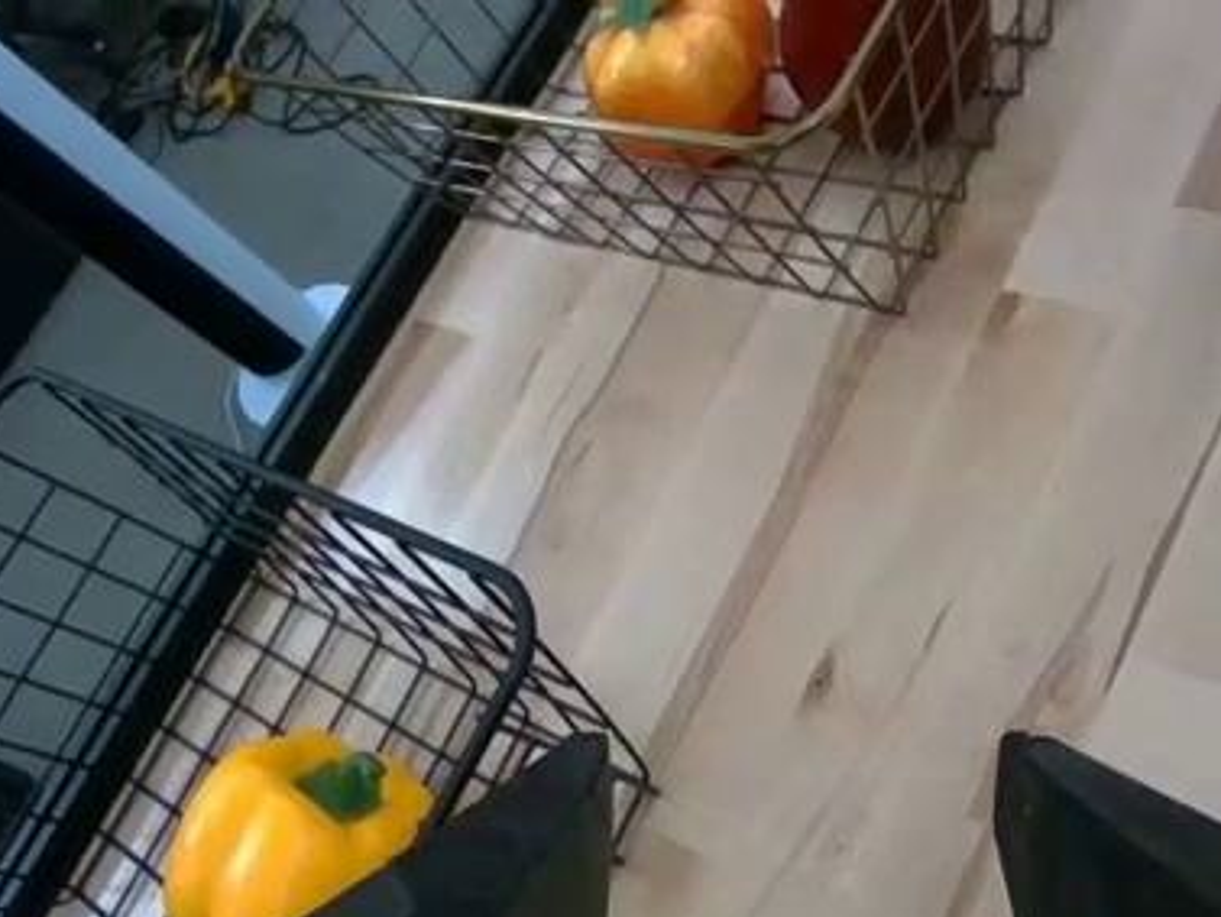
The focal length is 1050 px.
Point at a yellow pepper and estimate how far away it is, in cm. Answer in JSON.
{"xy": [302, 811], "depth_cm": 33.0}
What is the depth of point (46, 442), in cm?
212.7
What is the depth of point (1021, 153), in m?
0.39
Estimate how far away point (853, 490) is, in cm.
36.6
